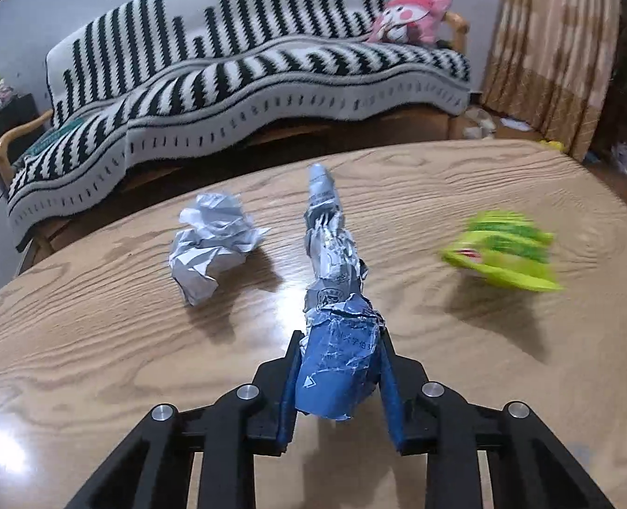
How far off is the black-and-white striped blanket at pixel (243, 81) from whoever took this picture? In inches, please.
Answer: 24.3 inches
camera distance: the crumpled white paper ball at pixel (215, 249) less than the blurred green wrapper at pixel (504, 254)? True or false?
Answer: false
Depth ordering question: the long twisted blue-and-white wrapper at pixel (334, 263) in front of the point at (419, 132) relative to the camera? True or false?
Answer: true
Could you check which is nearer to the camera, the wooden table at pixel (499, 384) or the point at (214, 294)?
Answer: the wooden table at pixel (499, 384)
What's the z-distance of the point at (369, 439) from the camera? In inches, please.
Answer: 4.9 inches
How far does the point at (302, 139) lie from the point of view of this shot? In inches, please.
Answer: 30.0 inches
